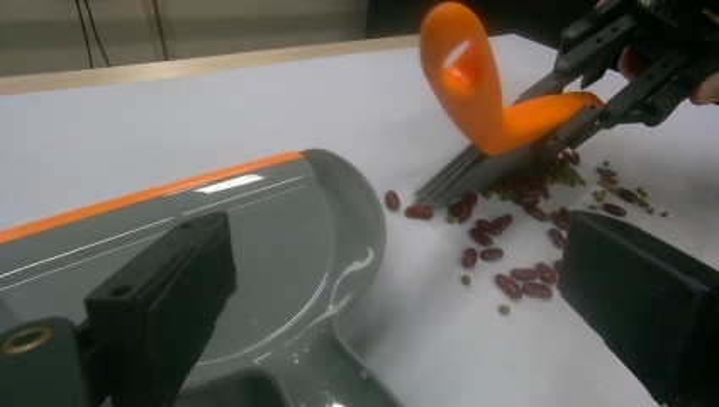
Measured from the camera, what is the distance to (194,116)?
0.298m

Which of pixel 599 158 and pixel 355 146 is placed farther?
pixel 599 158

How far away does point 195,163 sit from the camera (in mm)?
249

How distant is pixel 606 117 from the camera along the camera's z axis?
20.8cm

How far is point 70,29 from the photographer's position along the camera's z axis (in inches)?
41.96

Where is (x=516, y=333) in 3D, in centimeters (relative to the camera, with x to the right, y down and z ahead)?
(7.6, 6.3, 17.7)

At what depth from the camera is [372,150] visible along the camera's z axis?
11.42 inches

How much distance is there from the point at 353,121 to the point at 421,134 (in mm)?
60

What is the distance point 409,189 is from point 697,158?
0.307m

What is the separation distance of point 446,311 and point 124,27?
1407 millimetres

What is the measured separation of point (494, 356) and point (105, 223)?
0.205 m

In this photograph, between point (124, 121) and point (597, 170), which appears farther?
point (597, 170)

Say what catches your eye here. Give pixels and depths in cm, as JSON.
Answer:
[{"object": "brush", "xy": [484, 94], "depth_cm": 16.6}]

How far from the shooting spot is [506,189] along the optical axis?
266 mm

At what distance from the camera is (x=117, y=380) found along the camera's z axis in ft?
0.190

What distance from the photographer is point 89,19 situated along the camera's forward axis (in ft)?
3.539

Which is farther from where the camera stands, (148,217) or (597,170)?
(597,170)

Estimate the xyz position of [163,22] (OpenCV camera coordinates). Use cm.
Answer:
(-66.4, -61.2, 123.5)
